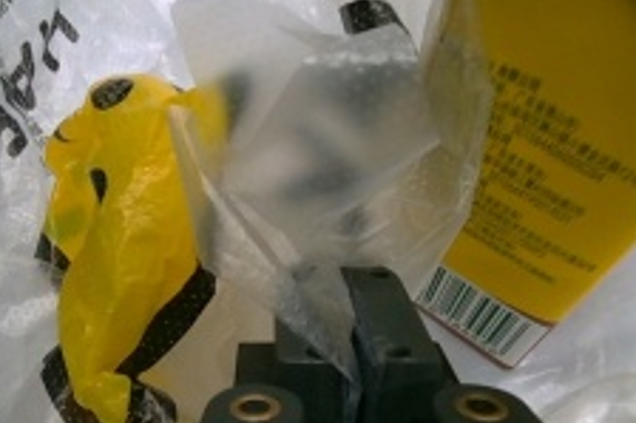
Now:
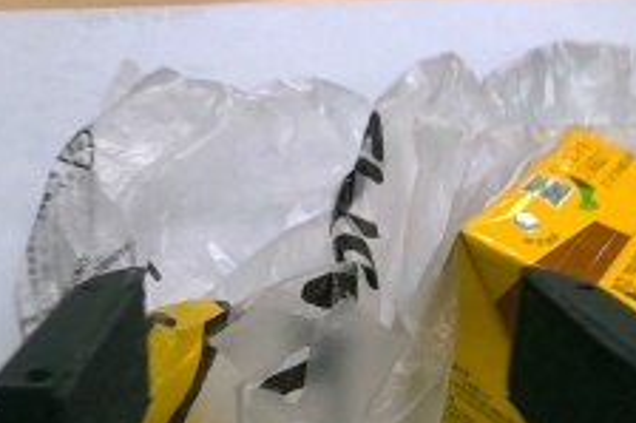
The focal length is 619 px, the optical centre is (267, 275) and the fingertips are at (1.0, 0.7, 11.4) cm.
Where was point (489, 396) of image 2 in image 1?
[577, 122]
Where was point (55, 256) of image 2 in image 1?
out of view
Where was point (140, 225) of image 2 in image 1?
out of view
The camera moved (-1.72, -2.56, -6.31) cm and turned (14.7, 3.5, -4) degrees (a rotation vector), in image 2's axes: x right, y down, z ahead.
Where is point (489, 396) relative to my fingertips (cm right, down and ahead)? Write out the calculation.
In image 1: (577, 122)
Lens distortion: small
Corrected for the turn = (577, 122) rotated by (-14.7, -3.5, 4) degrees = (528, 305)
Disparity in y = 305 - 396 = -91 px
Pixels from centre = 305 - 275 = 30 px
Depth = (focal length · move down - pixels from centre · move ahead) / disparity = (619 · (-2.56) - 30 · (-6.31)) / (-91) = (-1584.64 - (-189.3)) / (-91) = -1395.34 / (-91) = 15.3 cm
Right of the camera = (x - centre x) · depth / focal length = (489 - 267) · 15.3 / 619 = 5.5 cm
Down from the camera = (y - centre y) · depth / focal length = (396 - 275) · 15.3 / 619 = 3.0 cm
Offset = (right, down, depth) - fingertips = (5.5, 3.0, 15.3) - (1.0, 0.7, 11.4) = (4.5, 2.3, 3.9) cm
Between the fingers? no
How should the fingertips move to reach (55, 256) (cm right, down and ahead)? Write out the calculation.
In image 1: out of view, so can't triangulate
Depth ≈ 21.6 cm
Right of the camera = (x - centre x) · depth / focal length = (55 - 267) · 21.6 / 619 = -7.4 cm
Down from the camera = (y - centre y) · depth / focal length = (256 - 275) · 21.6 / 619 = -0.7 cm
Offset = (right, down, depth) - fingertips = (-7.4, -0.7, 21.6) - (1.0, 0.7, 11.4) = (-8.4, -1.4, 10.2) cm
Between the fingers? no
